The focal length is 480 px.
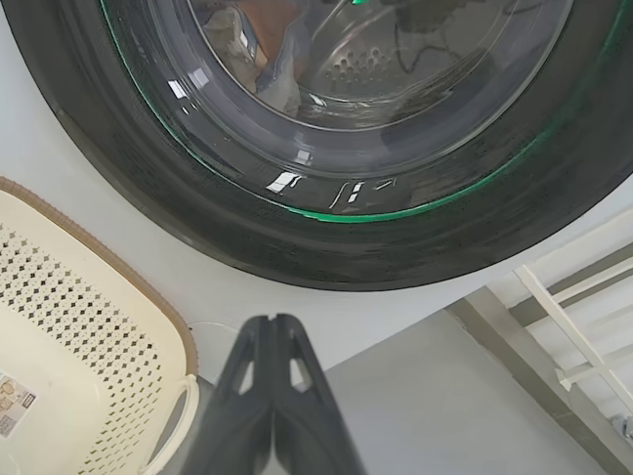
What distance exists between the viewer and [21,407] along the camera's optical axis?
0.407 metres

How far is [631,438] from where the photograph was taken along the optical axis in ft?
5.493

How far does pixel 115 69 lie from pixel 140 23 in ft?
0.121

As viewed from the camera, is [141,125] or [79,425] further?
[79,425]

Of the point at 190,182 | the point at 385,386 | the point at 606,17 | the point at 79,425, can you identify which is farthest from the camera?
the point at 385,386

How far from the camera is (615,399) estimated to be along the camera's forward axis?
1.626 m

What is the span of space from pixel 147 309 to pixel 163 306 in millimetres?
17

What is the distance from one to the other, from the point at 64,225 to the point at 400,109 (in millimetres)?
304

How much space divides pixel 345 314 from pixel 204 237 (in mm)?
173

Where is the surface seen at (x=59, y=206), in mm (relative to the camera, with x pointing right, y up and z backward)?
(-239, 28, -422)

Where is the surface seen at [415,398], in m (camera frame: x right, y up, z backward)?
(0.194, -0.320, -0.948)

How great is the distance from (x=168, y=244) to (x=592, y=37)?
36.2 centimetres

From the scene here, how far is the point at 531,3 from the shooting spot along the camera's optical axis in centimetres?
30.4

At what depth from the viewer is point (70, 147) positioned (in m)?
0.386

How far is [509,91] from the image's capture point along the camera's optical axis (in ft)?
1.073

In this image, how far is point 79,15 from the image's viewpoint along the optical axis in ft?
0.967

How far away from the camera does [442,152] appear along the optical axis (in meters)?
0.352

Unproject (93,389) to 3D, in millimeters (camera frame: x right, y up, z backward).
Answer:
(-228, -156, -466)

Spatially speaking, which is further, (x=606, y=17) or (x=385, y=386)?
(x=385, y=386)

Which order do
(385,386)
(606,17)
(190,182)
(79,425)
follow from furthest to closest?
(385,386) → (79,425) → (190,182) → (606,17)

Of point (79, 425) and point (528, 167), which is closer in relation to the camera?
point (528, 167)

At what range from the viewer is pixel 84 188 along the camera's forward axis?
1.342 feet
